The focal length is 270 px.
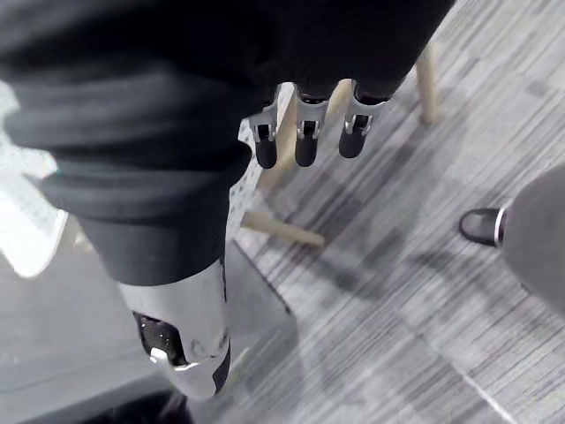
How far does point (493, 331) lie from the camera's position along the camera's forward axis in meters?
0.469

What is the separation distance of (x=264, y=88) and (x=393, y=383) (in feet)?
2.088

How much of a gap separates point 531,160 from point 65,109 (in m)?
0.653

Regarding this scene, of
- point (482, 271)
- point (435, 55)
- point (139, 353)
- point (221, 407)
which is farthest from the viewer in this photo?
point (221, 407)

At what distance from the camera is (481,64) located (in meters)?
0.518

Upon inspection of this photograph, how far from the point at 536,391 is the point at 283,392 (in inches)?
18.78

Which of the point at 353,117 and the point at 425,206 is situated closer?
the point at 353,117

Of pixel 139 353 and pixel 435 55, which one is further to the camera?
pixel 435 55

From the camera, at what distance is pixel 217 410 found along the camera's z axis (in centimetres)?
72.4

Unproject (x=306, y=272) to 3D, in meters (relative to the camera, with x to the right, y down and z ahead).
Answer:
(0.077, 0.121, 0.639)

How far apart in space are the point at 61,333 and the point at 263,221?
0.266 m

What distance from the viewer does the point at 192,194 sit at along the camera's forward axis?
0.049 metres

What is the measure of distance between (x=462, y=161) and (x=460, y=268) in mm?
204

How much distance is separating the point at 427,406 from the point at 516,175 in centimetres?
45.4

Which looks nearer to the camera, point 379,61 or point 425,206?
point 379,61

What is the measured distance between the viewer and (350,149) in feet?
0.564

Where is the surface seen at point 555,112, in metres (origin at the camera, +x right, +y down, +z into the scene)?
(0.492, -0.191, 0.459)

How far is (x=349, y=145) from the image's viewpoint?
0.168 m

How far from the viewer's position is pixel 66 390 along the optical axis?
0.250m

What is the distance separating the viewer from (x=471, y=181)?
50.6 centimetres

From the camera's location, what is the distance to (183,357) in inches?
2.48

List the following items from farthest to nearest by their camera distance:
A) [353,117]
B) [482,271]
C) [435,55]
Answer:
[435,55], [482,271], [353,117]

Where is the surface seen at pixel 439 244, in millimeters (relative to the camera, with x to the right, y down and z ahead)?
(318, 44, 520)
